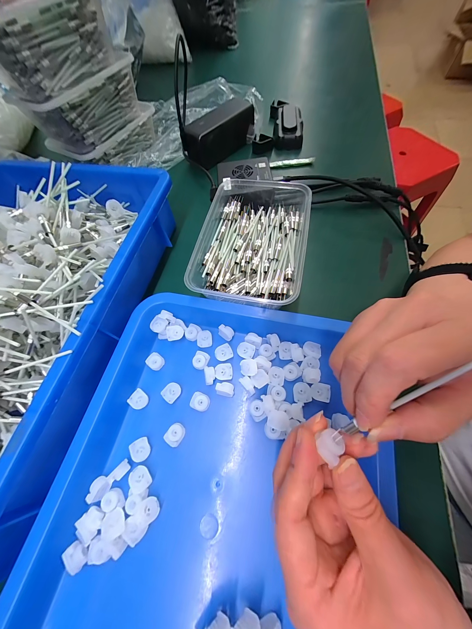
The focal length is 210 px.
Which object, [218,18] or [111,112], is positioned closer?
[111,112]

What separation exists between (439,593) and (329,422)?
110mm

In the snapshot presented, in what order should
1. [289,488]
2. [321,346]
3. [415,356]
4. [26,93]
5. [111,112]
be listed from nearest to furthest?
1. [415,356]
2. [289,488]
3. [321,346]
4. [26,93]
5. [111,112]

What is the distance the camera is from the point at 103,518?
0.182 meters

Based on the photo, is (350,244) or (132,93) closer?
(350,244)

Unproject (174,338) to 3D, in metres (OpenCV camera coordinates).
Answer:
(-0.070, 0.028, 0.244)

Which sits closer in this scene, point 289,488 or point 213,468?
point 289,488

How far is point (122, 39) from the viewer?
0.569m

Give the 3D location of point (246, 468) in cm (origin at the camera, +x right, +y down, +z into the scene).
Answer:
(0.9, 14.1, 19.6)

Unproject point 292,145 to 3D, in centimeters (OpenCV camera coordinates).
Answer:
(10.9, -32.3, 41.1)

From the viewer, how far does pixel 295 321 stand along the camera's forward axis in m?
0.222

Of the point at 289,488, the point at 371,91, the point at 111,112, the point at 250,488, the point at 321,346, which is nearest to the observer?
the point at 289,488

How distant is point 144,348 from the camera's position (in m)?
0.248

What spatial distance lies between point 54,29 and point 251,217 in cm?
31.4

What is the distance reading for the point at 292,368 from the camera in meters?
0.223

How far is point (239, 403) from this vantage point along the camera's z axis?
0.219 metres

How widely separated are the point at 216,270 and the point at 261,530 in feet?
0.804

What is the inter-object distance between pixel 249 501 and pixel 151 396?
13.4 centimetres

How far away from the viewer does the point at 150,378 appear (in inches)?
9.35

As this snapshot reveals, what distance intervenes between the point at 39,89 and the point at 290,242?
37.5 centimetres

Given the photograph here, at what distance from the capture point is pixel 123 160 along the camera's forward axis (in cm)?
37.1

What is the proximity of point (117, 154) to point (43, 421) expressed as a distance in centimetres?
40.6

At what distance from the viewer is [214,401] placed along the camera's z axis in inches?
8.74
